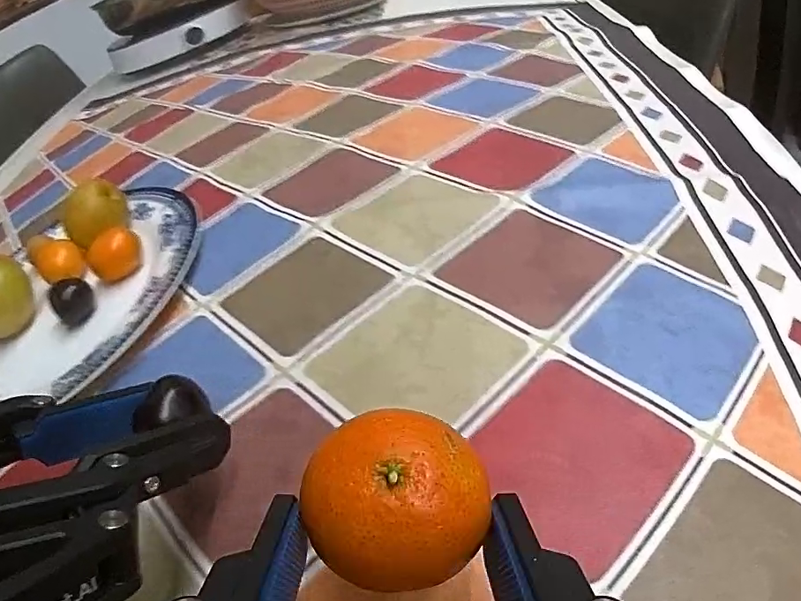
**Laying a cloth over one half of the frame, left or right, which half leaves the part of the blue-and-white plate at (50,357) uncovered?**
right

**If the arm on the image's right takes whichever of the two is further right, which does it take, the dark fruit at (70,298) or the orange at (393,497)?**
the orange

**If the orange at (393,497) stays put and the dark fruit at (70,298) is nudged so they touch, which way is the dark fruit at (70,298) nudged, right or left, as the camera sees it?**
right

